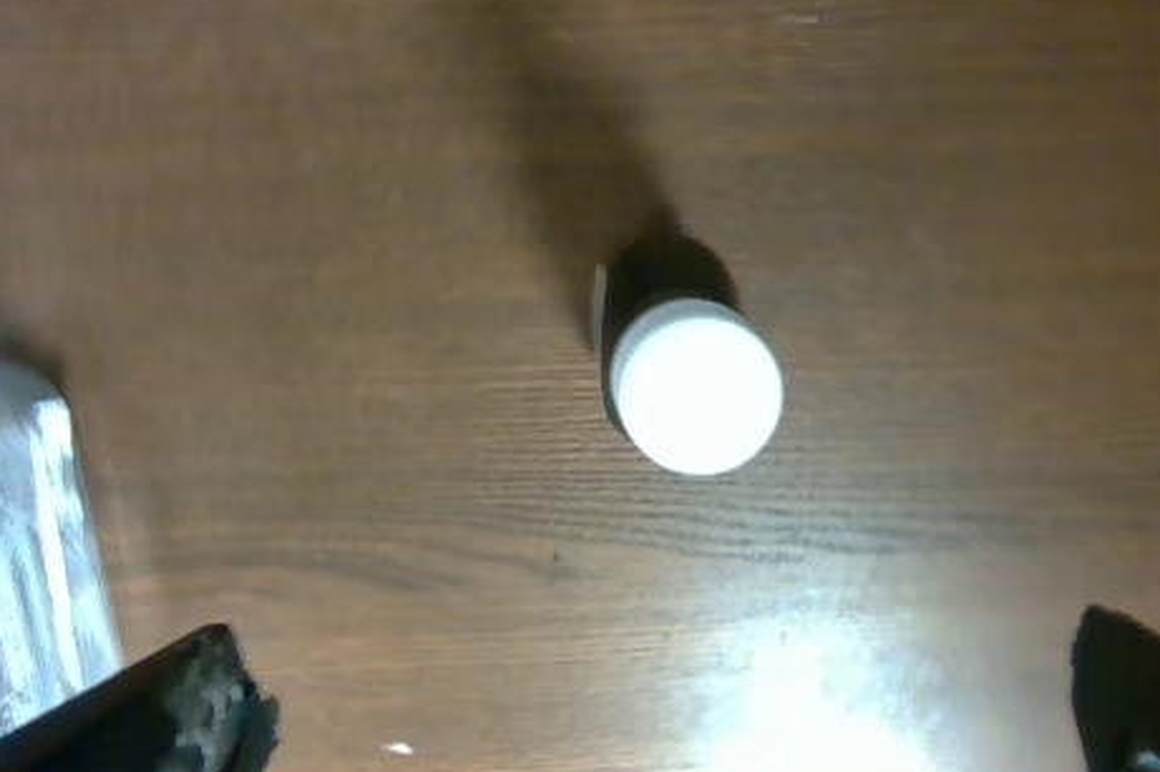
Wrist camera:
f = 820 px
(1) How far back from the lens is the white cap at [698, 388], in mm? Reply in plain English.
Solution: 147 millimeters from the camera.
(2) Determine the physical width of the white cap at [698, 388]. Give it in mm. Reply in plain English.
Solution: That'd be about 34 millimeters.
